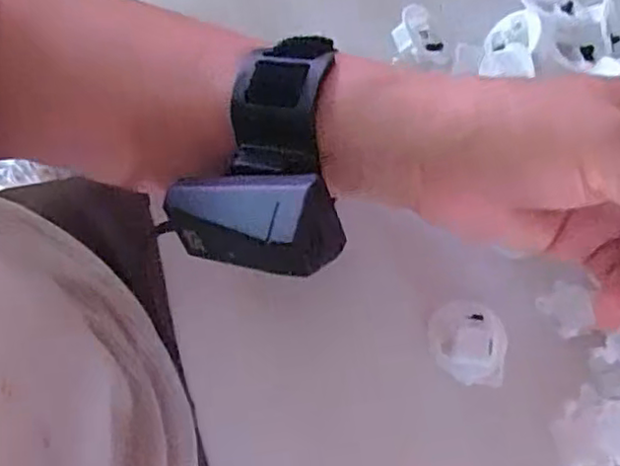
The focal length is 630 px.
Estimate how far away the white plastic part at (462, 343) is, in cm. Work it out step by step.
Edge pixels: (467, 301), (467, 385)
Actual size ≈ 3.6 cm
Size in pixels = 385 − 301 = 84 px
Depth = focal length × actual size / size in pixels = 630 × 3.6 / 84 = 27.0 cm
